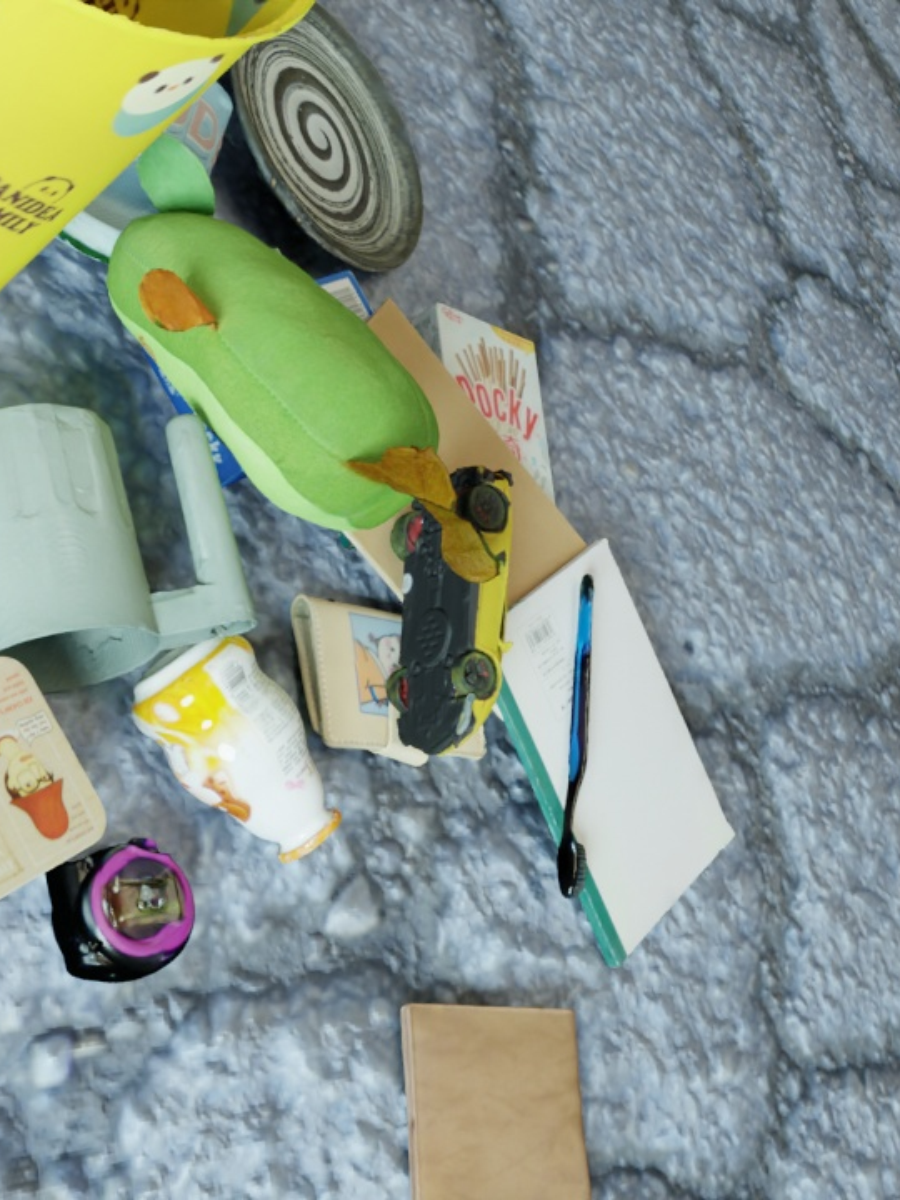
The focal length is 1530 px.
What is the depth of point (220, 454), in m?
0.82
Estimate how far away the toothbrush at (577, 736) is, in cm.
85.7
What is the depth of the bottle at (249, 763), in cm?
69.9
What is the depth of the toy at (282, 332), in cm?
70.8
